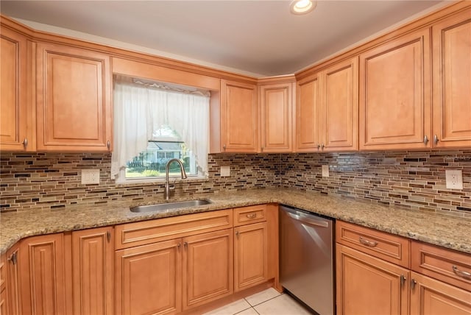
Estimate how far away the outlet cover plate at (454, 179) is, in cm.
146.0
